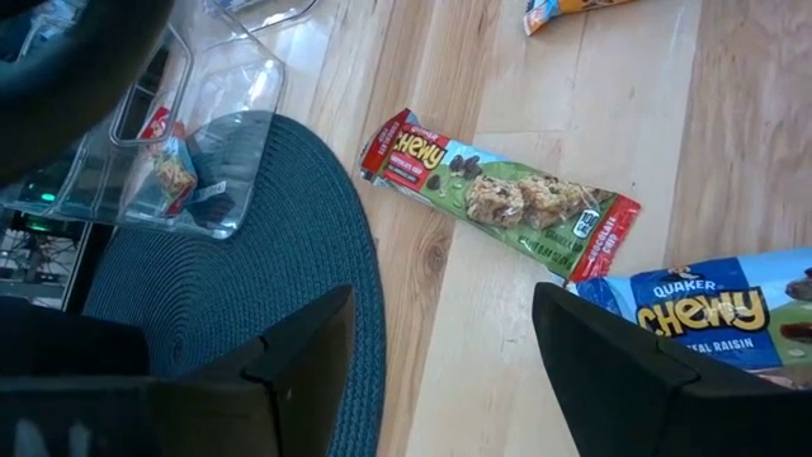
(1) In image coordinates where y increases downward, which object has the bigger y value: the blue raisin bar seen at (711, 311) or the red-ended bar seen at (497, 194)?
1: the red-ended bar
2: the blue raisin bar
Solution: 2
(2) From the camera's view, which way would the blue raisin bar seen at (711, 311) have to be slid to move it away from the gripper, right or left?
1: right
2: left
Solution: 1
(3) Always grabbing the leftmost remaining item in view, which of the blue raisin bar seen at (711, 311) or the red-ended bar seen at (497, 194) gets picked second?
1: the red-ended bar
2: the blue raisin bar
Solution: 2
